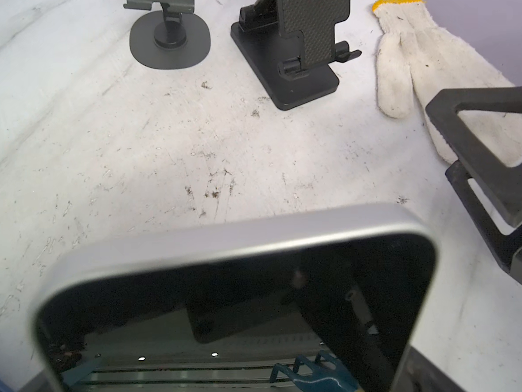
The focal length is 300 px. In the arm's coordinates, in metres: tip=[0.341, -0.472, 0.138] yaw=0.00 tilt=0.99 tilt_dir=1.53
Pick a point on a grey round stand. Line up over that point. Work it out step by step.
Grey round stand: at (161, 58)
Going straight down, the gripper lands at: (229, 372)
Offset right in the picture ≈ -0.073 m
Offset up in the picture ≈ 0.256 m
Picture right, in the arm's axes = (cos(yaw), sin(yaw)) = (cos(0.00), sin(0.00)) = (1.000, 0.000)
Picture up, in the arm's axes = (-sin(yaw), cos(yaw)) = (0.000, 1.000)
Move = offset right · picture right + offset up · picture up = -0.073 · (1.000, 0.000) + 0.256 · (0.000, 1.000) = (-0.073, 0.256) m
Target = tip + move = (0.341, -0.472) + (-0.073, 0.256) = (0.268, -0.216) m
Distance to move = √((-0.073)² + 0.256²) = 0.266 m
Already lined up (within 0.02 m)? 0.266 ≥ 0.02, so no
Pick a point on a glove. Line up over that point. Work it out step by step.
Glove: at (426, 60)
Going straight down, the gripper lands at: (229, 372)
Offset right in the picture ≈ 0.205 m
Offset up in the picture ≈ 0.267 m
Picture right, in the arm's axes = (cos(yaw), sin(yaw)) = (cos(0.00), sin(0.00)) = (1.000, 0.000)
Picture up, in the arm's axes = (-sin(yaw), cos(yaw)) = (0.000, 1.000)
Move = offset right · picture right + offset up · picture up = 0.205 · (1.000, 0.000) + 0.267 · (0.000, 1.000) = (0.205, 0.267) m
Target = tip + move = (0.341, -0.472) + (0.205, 0.267) = (0.546, -0.205) m
Distance to move = √(0.205² + 0.267²) = 0.337 m
Already lined up (within 0.02 m)? 0.337 ≥ 0.02, so no
